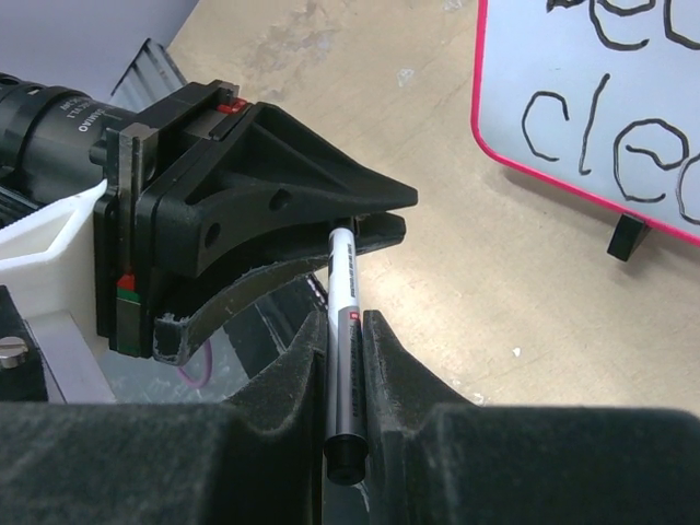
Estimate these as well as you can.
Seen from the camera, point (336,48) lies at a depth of 46.9 centimeters.
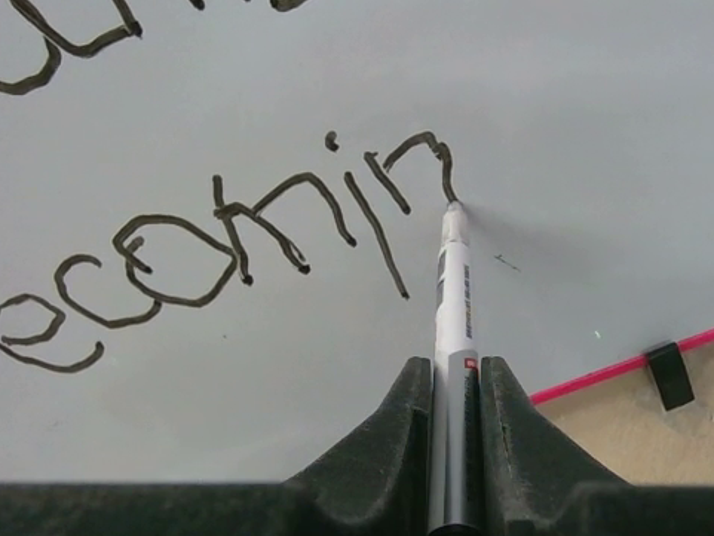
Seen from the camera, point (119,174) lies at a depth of 20.2 centimeters.
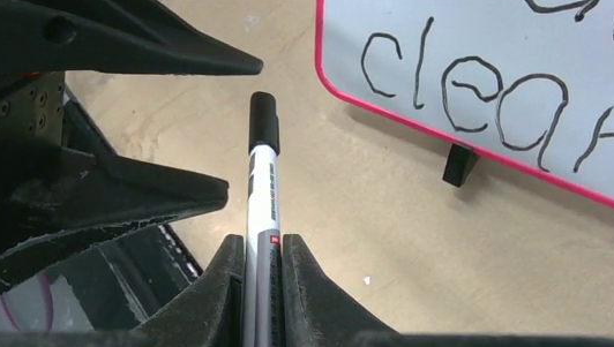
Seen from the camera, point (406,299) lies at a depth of 35.4 centimeters.
